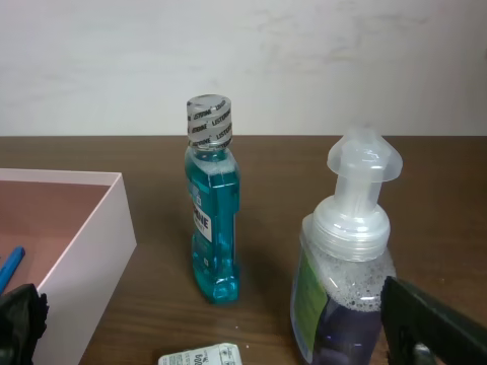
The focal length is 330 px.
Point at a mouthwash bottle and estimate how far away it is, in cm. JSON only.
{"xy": [211, 163], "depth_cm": 23.1}
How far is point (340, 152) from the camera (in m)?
0.17
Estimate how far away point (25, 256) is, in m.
0.36
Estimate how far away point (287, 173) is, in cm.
48.9
